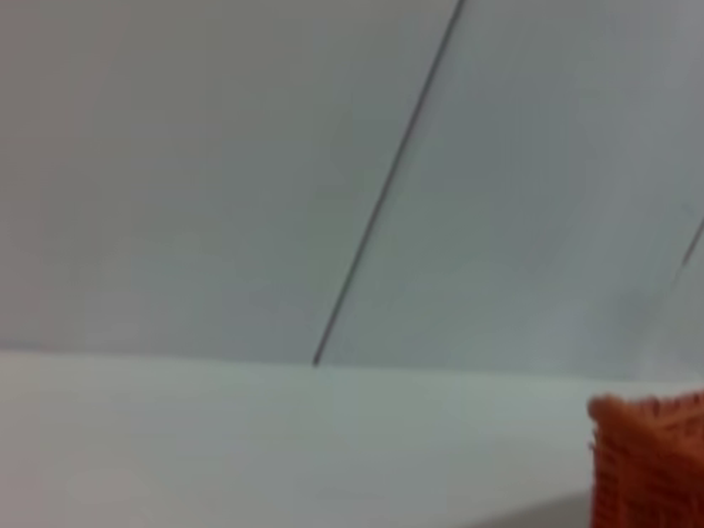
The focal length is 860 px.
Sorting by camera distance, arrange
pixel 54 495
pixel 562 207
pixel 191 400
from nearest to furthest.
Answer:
pixel 54 495, pixel 191 400, pixel 562 207

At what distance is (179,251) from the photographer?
1.462ft

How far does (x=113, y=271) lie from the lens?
42.9 cm

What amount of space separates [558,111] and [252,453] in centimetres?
29.8

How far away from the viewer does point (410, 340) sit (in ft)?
1.940

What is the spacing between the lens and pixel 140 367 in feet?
1.493

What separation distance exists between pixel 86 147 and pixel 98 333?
0.342ft

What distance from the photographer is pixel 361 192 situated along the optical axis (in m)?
0.498

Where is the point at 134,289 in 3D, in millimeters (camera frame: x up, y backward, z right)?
(-13, -441, -112)

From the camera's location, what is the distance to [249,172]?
0.447 metres

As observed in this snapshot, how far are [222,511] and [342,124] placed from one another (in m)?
0.214

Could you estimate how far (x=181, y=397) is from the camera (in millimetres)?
442

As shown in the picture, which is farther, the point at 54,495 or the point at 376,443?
the point at 376,443

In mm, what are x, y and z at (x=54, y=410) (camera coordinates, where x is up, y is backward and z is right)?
(-66, -385, -134)

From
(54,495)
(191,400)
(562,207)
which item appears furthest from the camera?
(562,207)

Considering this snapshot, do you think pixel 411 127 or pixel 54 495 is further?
pixel 411 127

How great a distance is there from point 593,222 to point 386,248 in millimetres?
190

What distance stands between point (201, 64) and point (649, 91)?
1.110 feet

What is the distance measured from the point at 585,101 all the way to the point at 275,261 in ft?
0.772

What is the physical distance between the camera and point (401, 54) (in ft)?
1.538

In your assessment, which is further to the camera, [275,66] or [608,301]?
[608,301]

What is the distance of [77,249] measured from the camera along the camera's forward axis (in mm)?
411

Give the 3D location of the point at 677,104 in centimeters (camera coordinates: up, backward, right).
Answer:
(11.2, -63.2, 22.9)
